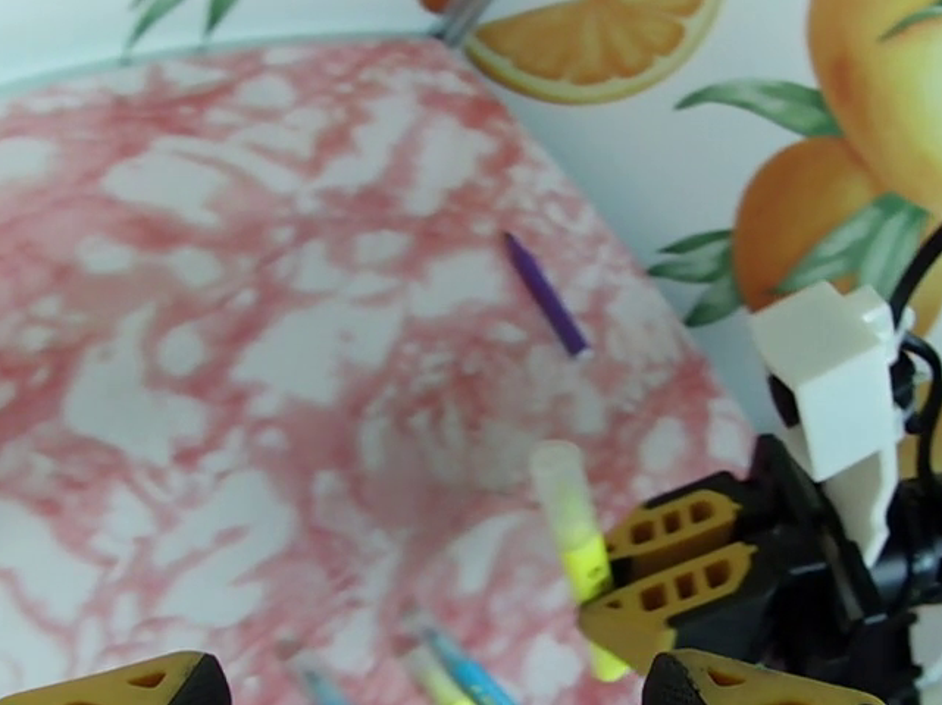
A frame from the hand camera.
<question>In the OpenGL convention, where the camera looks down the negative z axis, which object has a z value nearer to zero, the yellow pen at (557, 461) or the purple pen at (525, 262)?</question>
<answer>The yellow pen</answer>
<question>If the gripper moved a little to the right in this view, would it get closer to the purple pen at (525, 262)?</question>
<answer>Yes</answer>
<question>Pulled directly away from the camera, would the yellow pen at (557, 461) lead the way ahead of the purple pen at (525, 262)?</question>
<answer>No</answer>
